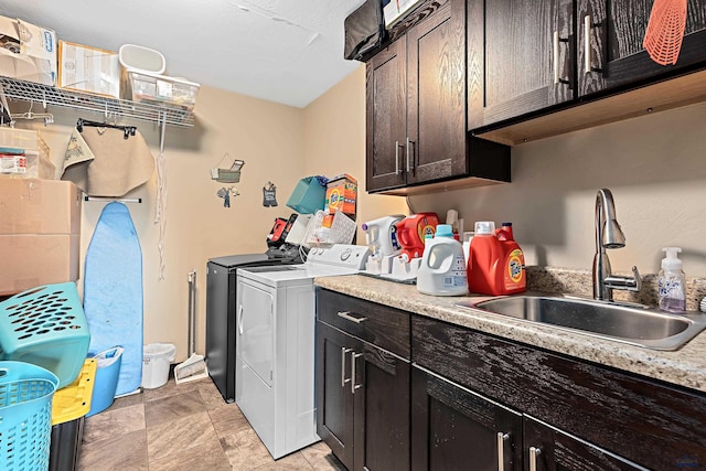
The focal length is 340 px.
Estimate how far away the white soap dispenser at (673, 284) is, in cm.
100.7
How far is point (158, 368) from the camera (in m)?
2.490
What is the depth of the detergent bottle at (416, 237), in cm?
174.6
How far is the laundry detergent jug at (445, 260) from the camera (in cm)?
127.2
